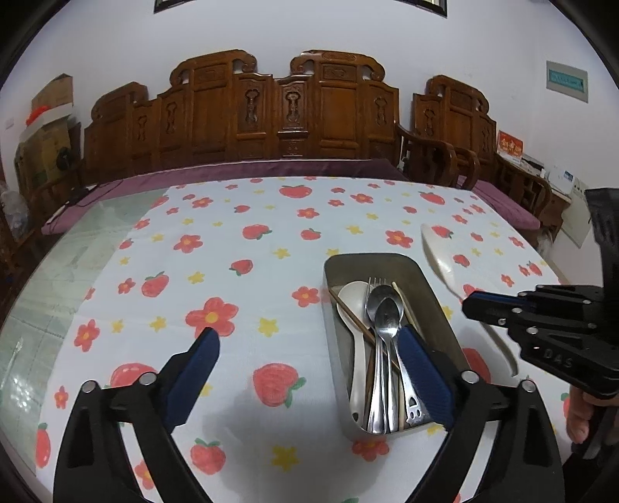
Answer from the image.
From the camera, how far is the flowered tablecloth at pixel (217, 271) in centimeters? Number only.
33.9
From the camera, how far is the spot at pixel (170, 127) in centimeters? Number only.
103.5
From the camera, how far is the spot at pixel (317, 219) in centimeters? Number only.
46.0
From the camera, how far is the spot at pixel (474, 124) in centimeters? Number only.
108.4
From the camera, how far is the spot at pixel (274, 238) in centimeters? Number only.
40.7
